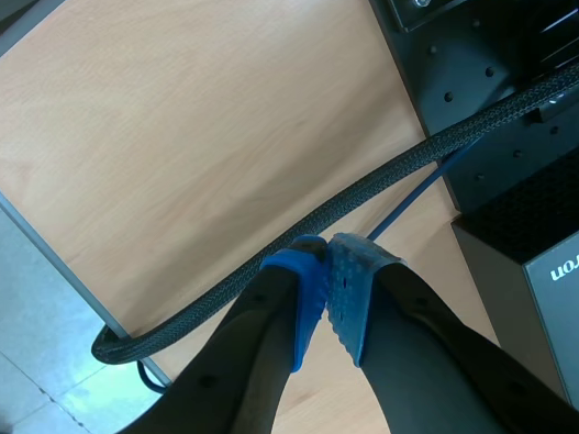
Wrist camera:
* **more distant of the spot at pixel (131,4) / the spot at pixel (386,95):** The spot at pixel (386,95)
* **closer to viewer the spot at pixel (40,0) vs the spot at pixel (523,68):** The spot at pixel (40,0)
* **camera depth of the spot at pixel (25,44):** 22.4 cm
* **lens-to-spot at pixel (554,79) distance:** 22.2 cm
* **estimated 3D distance, the spot at pixel (243,142) to the spot at pixel (386,95):** 9.3 cm
* **measured distance the spot at pixel (523,68) to the spot at pixel (40,0):** 27.9 cm
